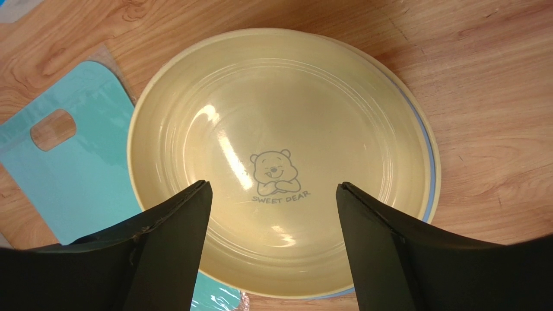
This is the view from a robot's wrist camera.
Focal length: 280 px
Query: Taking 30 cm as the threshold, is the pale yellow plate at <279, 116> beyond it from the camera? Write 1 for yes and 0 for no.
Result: 0
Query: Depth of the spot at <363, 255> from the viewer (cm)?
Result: 10.5 cm.
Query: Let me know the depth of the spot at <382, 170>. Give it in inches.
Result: 7.7 in.
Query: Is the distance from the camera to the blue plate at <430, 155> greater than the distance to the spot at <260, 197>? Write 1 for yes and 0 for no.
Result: 0
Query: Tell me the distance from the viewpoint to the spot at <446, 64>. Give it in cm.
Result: 16.7 cm.
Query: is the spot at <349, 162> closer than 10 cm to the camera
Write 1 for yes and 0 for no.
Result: 0
